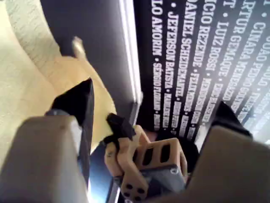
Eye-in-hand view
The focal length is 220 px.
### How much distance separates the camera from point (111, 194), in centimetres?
approx. 66.8 centimetres

